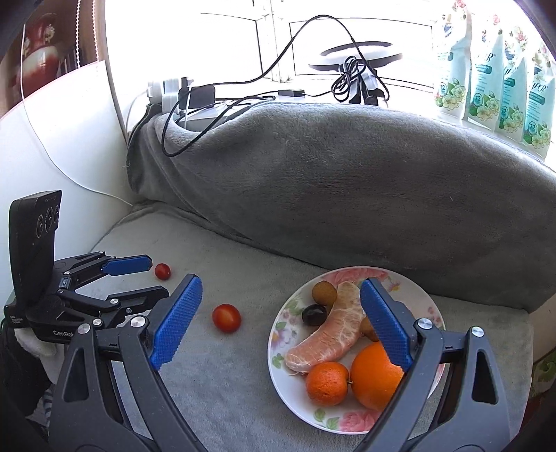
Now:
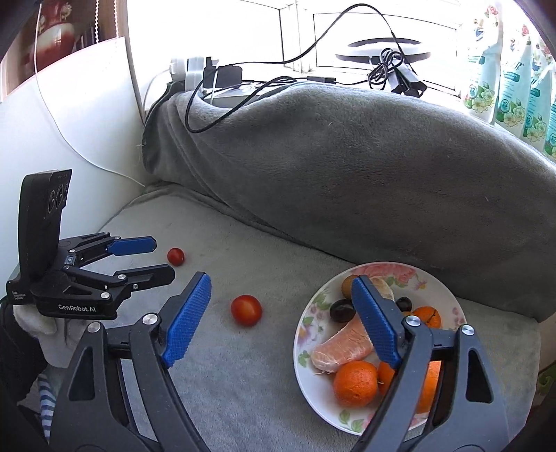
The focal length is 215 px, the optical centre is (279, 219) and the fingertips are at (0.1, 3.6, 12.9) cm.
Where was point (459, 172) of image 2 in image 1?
[418, 176]
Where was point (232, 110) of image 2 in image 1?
[201, 134]
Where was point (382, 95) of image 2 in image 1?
[337, 108]
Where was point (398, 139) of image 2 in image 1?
[353, 150]
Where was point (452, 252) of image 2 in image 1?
[423, 252]
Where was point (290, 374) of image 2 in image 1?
[268, 376]
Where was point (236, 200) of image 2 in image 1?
[215, 215]
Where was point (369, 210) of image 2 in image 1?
[334, 218]
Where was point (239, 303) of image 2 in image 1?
[219, 312]
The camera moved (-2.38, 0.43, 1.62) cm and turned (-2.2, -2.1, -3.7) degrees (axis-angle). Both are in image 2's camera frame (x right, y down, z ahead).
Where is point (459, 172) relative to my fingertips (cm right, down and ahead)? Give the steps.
In image 1: (418, 176)
Lens distortion: too large to triangulate
Depth by eye: about 12.6 cm
Right of the camera: about 14.7 cm
Down from the camera: about -3.8 cm
Offset = (right, down, depth) - fingertips = (14.7, -3.8, 12.6) - (0.1, 3.6, 12.9) = (14.6, -7.4, -0.3) cm
If I closed now, would that point be between the fingertips? no
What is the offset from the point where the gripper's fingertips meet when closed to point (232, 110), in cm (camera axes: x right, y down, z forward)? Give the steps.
In image 1: (201, 134)
Lens distortion: too large to triangulate
Depth by eye: about 19.5 cm
Right of the camera: about -4.7 cm
Down from the camera: about -11.1 cm
Offset = (right, down, depth) - fingertips = (-4.7, -11.1, 19.5) - (0.1, 3.6, 12.9) = (-4.8, -14.7, 6.6) cm
If I closed now, would that point be between the fingertips? no
